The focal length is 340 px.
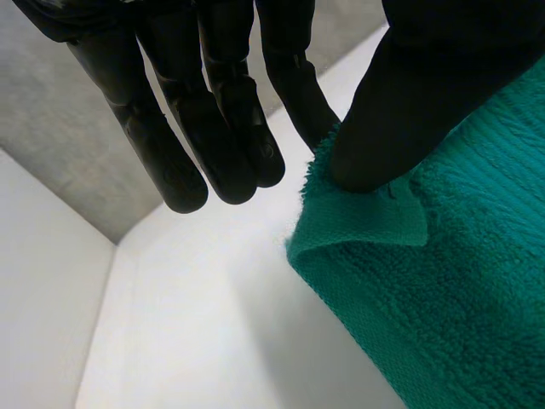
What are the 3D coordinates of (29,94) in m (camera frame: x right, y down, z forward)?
(-0.393, -0.183, 0.534)

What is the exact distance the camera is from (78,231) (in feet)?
1.860

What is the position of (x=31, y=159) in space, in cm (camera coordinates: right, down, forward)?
(-41.4, -8.2, 56.8)

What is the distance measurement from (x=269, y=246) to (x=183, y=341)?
4.48 inches

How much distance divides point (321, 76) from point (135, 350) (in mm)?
565

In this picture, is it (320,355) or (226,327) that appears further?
(226,327)

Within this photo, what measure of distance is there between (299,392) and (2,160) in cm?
57.8

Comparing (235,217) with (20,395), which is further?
(235,217)

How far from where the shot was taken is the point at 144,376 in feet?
0.960

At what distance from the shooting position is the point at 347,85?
523 mm

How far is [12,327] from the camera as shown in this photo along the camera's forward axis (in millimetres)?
333

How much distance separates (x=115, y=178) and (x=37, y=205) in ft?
0.443

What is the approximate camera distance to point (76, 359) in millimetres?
370

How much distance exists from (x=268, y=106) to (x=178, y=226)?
0.986ft

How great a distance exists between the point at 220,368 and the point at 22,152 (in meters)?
0.540

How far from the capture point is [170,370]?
27.7 centimetres

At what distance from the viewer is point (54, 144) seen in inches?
22.41

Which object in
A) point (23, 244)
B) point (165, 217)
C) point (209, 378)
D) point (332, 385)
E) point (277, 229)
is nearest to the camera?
point (332, 385)

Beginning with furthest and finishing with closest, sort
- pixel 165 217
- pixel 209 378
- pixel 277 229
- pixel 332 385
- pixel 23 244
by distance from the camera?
pixel 165 217 → pixel 23 244 → pixel 277 229 → pixel 209 378 → pixel 332 385

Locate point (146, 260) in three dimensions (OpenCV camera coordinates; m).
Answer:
(-0.185, 0.078, 0.487)

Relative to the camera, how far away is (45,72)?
0.530 metres

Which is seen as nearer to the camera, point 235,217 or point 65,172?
point 235,217

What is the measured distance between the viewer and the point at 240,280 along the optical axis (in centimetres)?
30.8
